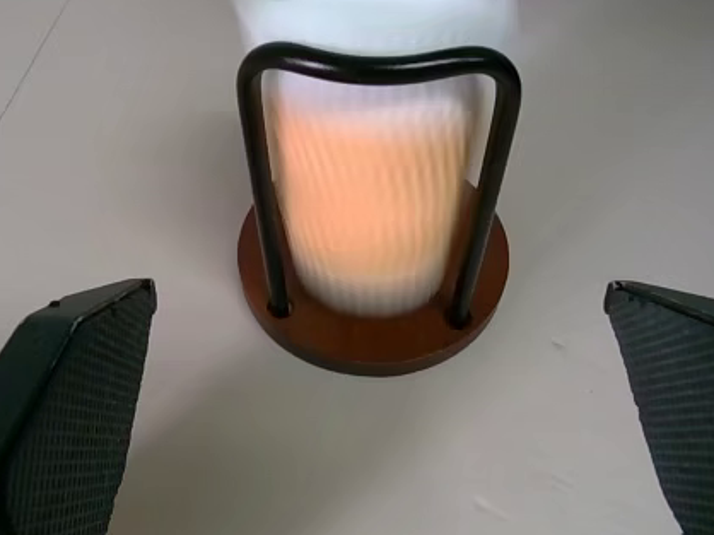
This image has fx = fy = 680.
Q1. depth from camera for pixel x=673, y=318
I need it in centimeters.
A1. Roughly 9.0 cm.

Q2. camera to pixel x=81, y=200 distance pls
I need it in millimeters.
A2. Roughly 291 mm.

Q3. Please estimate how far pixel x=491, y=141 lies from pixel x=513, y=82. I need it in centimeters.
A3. Roughly 2.0 cm.

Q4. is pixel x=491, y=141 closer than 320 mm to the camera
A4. Yes.

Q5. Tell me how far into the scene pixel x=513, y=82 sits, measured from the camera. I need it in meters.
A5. Roughly 0.163 m.

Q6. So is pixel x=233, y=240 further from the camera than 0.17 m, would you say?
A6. Yes.

